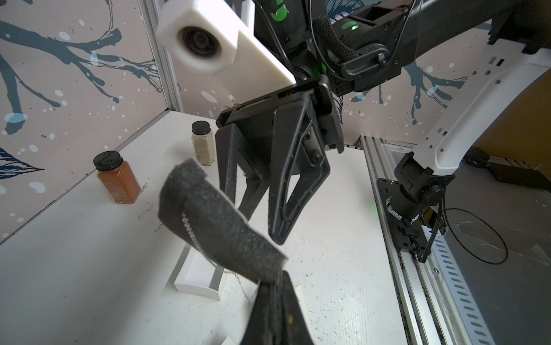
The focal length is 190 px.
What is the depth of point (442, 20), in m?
0.193
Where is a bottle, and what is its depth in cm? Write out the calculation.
Location: (115, 175)
Opposite edges: (101, 153), (133, 201)
Size in pixels = sqrt((133 - 101)**2 + (201 - 153)**2) = 58 px
Real size ~ 11.1 cm
Depth = focal length * real size / size in pixels = 190 * 11.1 / 58 = 36.4 cm
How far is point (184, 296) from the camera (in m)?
0.315
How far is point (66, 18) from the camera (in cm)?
41.1
